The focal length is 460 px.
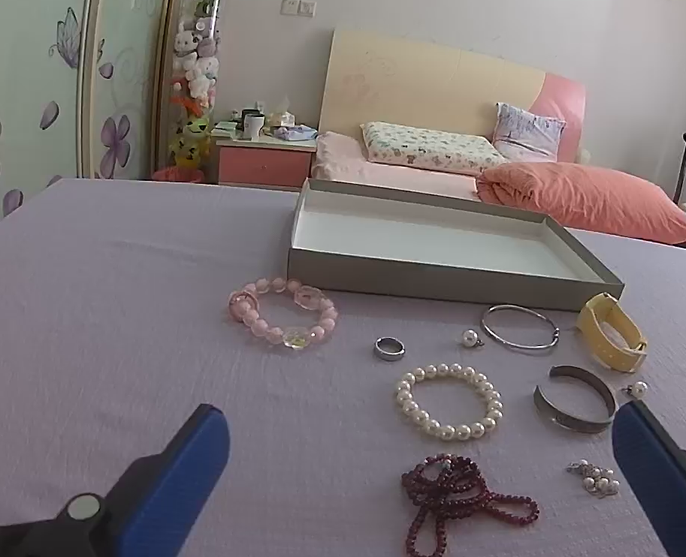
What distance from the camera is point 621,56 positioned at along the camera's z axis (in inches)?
87.82

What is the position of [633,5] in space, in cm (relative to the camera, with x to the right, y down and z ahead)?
(171.3, -173.2, 206.4)

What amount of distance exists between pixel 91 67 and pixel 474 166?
1654mm

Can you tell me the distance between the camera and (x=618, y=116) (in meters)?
2.418

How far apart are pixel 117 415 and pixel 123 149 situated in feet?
6.368

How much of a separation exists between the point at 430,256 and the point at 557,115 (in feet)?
7.681

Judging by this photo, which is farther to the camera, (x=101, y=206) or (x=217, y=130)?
(x=217, y=130)

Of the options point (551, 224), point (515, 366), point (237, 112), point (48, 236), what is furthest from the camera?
point (237, 112)

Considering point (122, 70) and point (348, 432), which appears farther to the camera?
point (122, 70)

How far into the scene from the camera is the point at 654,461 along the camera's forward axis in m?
0.076

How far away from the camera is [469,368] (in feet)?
1.006

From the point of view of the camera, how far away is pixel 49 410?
0.230m

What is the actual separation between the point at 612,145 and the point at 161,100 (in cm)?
269.9

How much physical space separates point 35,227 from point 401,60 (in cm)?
212.4

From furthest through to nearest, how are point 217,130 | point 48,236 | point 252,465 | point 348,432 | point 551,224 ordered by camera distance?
point 217,130, point 551,224, point 48,236, point 348,432, point 252,465

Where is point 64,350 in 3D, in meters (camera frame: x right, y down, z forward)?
(-0.197, 0.049, 0.278)

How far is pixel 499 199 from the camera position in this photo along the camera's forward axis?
1657 mm

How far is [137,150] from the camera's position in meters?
2.040

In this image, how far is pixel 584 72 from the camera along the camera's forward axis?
228.2 centimetres

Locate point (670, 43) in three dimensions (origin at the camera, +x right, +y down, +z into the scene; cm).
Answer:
(208.2, -159.5, 218.1)

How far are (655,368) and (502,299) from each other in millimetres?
158

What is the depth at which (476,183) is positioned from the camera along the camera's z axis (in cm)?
180.9

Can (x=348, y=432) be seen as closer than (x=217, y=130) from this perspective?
Yes
